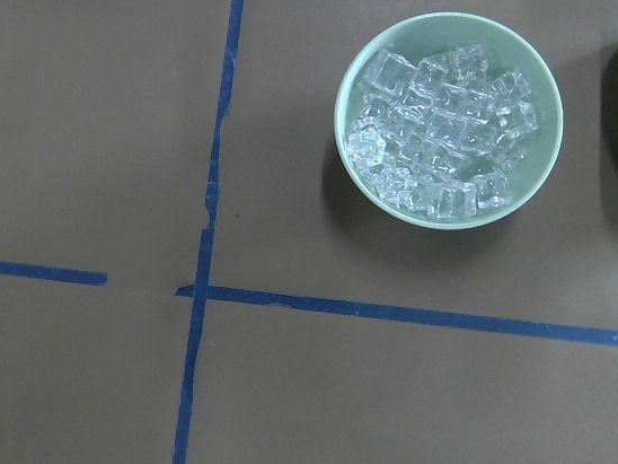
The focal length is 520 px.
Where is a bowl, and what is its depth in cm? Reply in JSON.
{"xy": [425, 35], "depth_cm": 34.2}
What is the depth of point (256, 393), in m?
0.368
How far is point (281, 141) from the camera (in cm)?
38.8
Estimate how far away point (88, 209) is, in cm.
39.8
